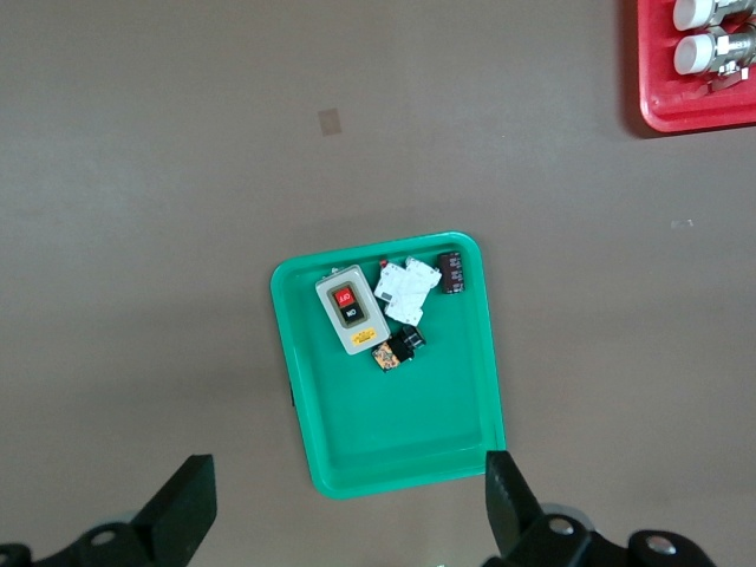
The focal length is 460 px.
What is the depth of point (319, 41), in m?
0.54
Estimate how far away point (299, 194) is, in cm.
57.4
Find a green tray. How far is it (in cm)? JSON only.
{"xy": [416, 424], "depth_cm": 63.2}
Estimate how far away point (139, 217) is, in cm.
57.1
